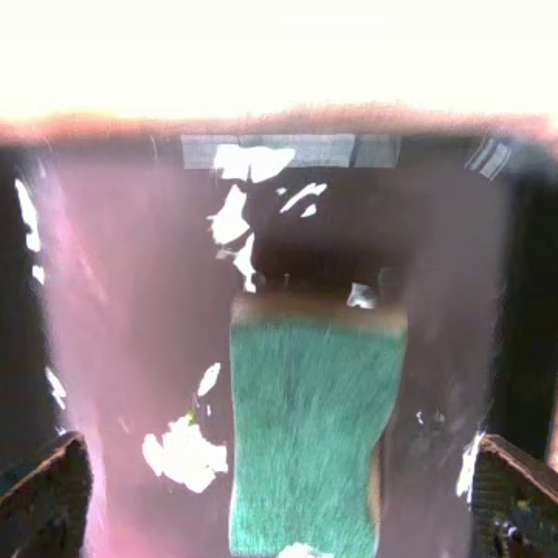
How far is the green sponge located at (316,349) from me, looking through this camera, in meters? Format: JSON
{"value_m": 0.157}
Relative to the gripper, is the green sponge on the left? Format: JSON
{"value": false}
